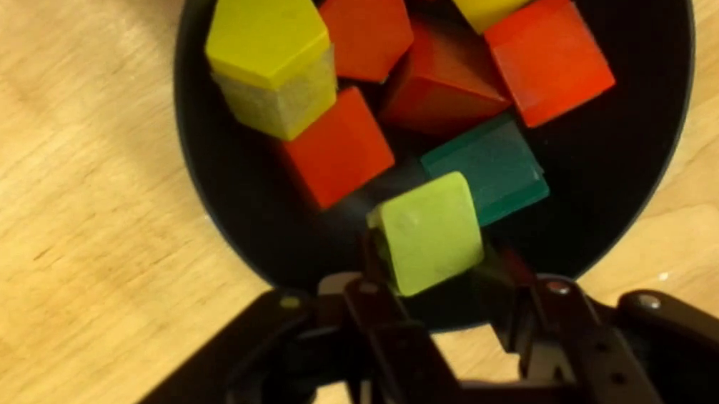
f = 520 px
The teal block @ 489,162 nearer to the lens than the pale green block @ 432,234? No.
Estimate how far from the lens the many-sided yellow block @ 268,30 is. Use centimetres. 16.3 centimetres.
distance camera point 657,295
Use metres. 0.122 metres.
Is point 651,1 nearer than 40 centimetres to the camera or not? Yes.
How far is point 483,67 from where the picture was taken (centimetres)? 20.5 centimetres.
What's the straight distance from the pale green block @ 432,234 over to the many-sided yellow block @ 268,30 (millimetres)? 80 millimetres.
